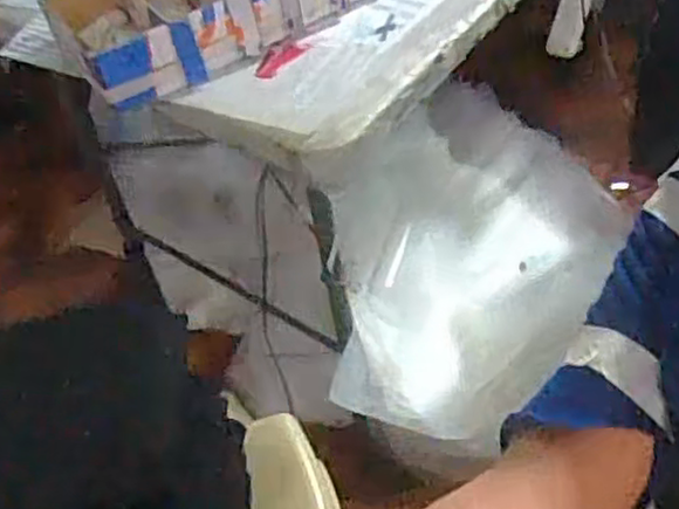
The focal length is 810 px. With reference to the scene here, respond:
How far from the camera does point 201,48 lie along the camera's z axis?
0.898 m

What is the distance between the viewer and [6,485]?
872 millimetres

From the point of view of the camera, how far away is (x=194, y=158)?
4.508 feet

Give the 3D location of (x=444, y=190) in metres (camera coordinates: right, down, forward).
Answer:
(0.172, -0.106, 1.313)

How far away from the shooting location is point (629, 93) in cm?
151.5

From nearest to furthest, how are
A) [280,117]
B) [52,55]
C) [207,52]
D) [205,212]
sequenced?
[280,117]
[207,52]
[52,55]
[205,212]

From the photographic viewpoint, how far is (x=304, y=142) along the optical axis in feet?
2.661

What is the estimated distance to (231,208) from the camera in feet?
4.859

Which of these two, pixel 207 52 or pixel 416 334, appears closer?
pixel 207 52

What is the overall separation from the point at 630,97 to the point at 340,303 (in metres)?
0.809

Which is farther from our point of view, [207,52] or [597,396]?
[207,52]

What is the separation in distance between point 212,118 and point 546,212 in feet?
2.304

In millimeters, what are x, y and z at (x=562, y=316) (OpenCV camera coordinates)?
(289, 79, 1047)

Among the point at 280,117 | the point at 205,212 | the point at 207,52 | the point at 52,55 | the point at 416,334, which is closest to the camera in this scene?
the point at 280,117

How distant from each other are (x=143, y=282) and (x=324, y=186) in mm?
809

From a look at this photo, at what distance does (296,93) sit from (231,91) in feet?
0.233

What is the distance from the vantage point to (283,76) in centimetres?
88.7

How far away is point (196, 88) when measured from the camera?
0.891 m

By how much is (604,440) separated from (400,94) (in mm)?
608

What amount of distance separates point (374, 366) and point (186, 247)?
55.6 cm

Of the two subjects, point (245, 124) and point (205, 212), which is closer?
point (245, 124)

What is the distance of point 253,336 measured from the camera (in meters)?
1.605

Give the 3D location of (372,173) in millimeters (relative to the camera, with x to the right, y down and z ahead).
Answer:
(53, -128, 1260)
